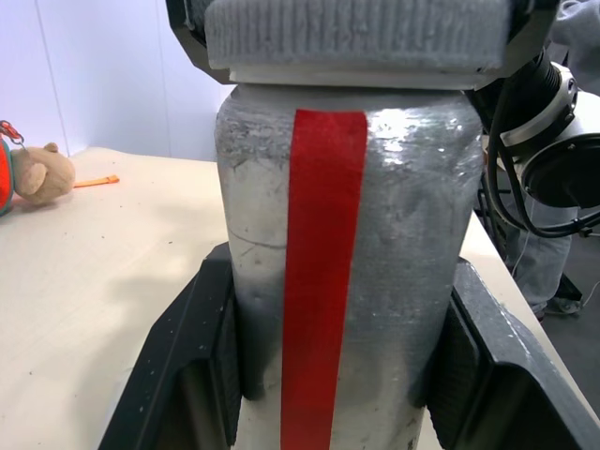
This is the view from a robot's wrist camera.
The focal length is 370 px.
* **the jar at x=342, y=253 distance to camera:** 5.7 centimeters
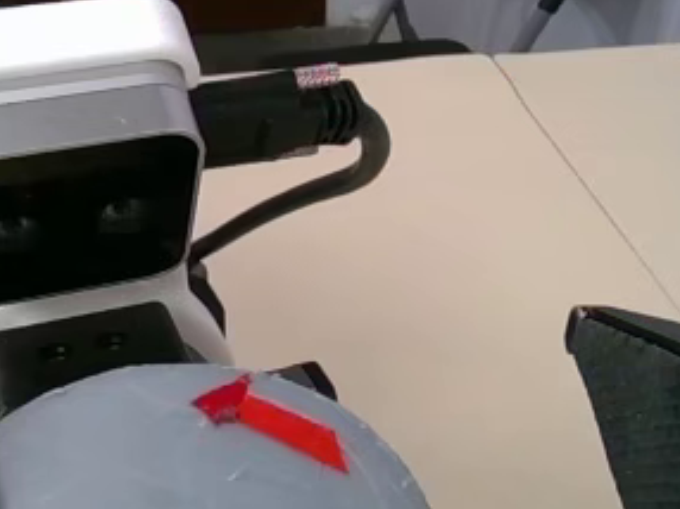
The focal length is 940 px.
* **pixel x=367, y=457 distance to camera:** 9.0 centimeters
